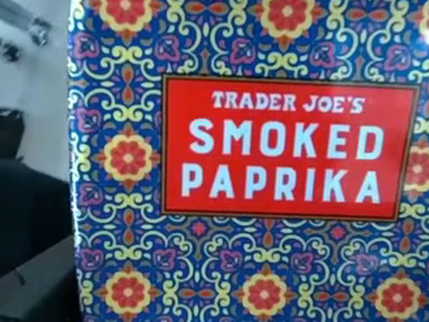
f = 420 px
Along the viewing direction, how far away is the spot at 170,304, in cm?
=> The spot at 170,304 sits about 6.7cm away.
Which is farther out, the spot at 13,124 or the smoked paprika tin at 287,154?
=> The spot at 13,124.
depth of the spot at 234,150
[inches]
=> It's roughly 2.4in from the lens.
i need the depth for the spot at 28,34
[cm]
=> 340.5cm from the camera.
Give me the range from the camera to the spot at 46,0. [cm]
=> It's 342.4cm away.
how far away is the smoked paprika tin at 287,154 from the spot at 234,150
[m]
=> About 0.008m apart.
